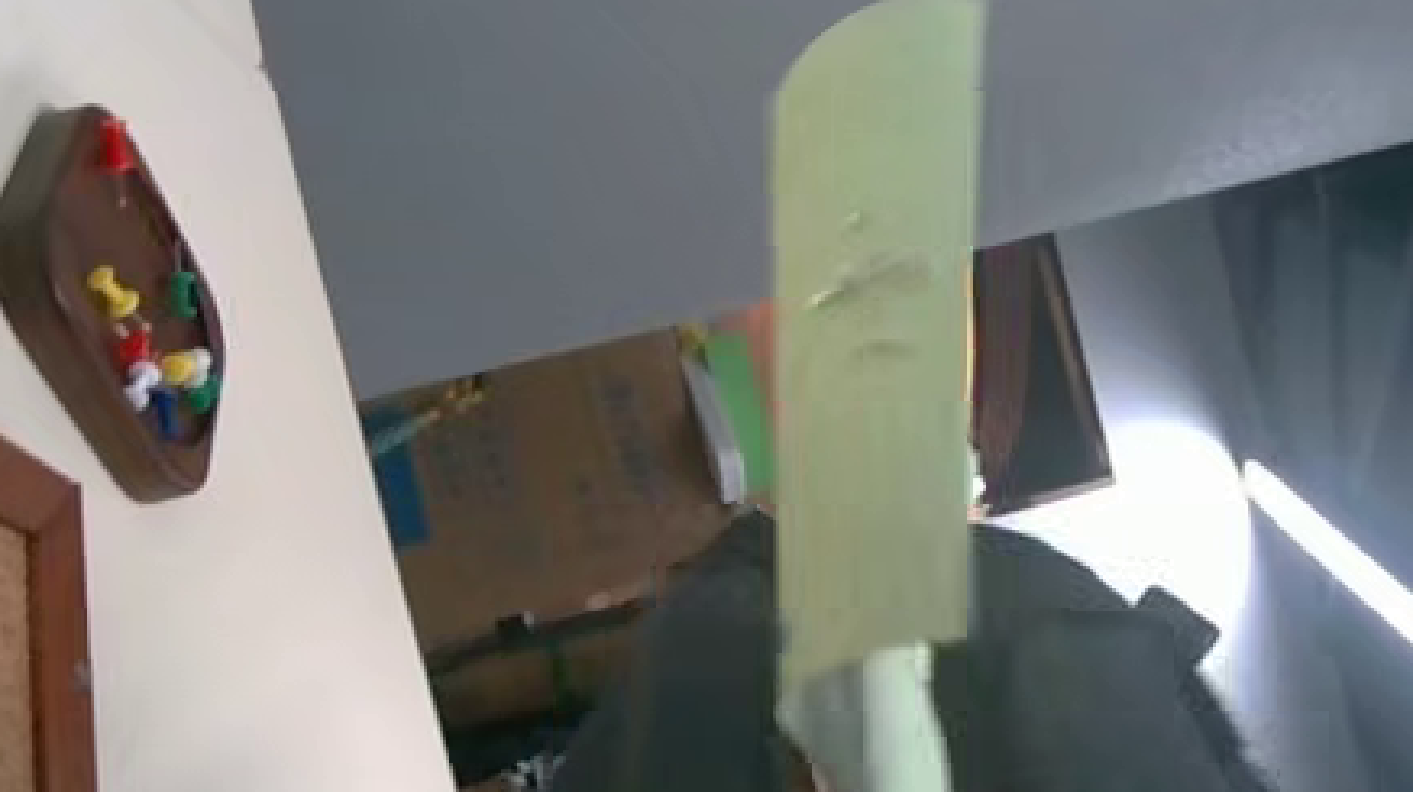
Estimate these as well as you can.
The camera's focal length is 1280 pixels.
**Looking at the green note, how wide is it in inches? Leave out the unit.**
0.5

